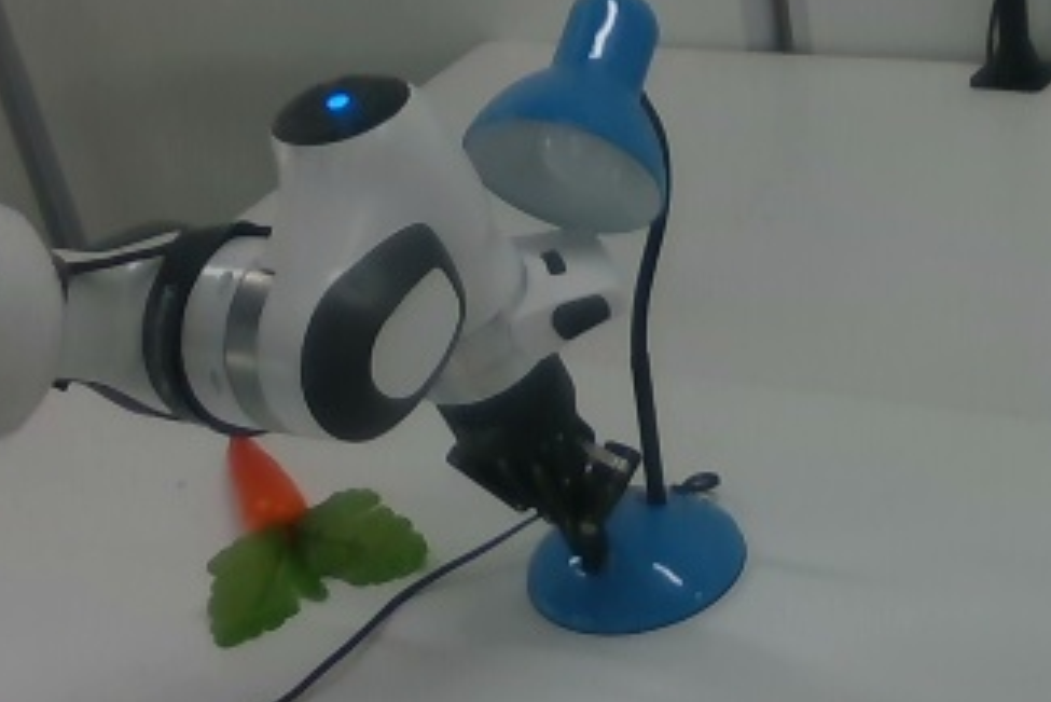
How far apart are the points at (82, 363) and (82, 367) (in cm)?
0.2
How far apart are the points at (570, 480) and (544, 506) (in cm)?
4.2
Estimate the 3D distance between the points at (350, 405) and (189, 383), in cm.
8.7
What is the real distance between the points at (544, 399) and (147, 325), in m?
0.224
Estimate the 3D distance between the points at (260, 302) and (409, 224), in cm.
8.2
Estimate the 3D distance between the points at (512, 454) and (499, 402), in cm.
4.0
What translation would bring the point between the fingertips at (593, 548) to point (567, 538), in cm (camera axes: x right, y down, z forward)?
-1.4, -0.7, -1.9
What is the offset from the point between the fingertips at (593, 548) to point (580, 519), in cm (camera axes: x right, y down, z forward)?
-0.3, -1.9, -4.6
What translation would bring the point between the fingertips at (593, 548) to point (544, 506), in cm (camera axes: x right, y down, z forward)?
-2.5, -2.7, -4.3
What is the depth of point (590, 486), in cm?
117.8
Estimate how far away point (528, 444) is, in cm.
109.7
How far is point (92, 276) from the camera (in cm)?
93.4
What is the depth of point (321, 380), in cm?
92.3
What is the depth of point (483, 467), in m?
1.179
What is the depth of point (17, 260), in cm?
74.4
